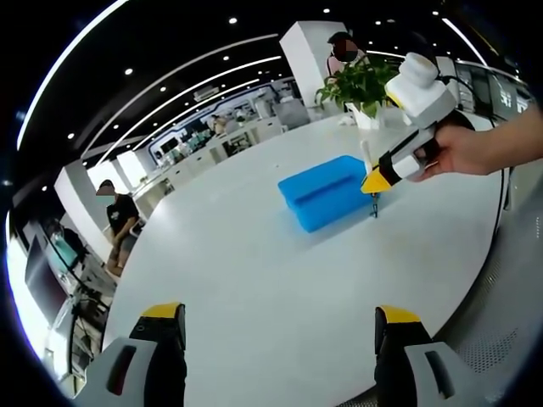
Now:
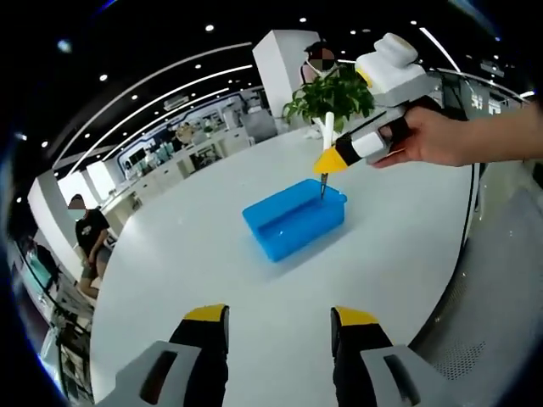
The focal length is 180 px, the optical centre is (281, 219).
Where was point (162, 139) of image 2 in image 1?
[194, 129]
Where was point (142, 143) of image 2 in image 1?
[173, 133]
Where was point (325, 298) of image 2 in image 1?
[360, 271]
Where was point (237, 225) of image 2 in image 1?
[272, 202]
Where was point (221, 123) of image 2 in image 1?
[254, 113]
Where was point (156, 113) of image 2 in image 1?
[186, 104]
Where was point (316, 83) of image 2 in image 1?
[347, 69]
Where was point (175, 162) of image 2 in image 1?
[207, 150]
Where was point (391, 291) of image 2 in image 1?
[426, 266]
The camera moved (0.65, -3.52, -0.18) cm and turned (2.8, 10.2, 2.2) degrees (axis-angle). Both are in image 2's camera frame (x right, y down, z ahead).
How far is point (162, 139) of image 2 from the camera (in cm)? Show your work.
Match in image 1: (194, 129)
Lens distortion: too large to triangulate
Depth ≈ 382.4 cm
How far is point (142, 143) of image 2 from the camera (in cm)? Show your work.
Match in image 1: (173, 133)
Lens distortion: too large to triangulate
Depth ≈ 364.8 cm
